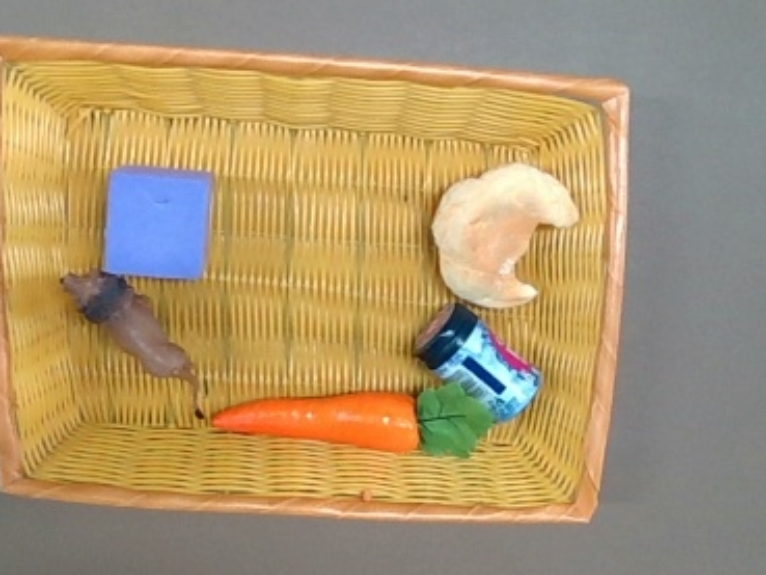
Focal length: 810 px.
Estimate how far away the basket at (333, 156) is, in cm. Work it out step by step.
Real size ≈ 28.2 cm
Edges: (277, 512), (308, 56)
Size in pixels = √((308 - 277)² + (512 - 56)²) = 457 px
Distance from the camera = focal length · real size / size in pixels = 810 · 28.2 / 457 = 50.0 cm
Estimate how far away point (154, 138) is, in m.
0.528
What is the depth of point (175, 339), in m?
0.553
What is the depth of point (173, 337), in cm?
55.2
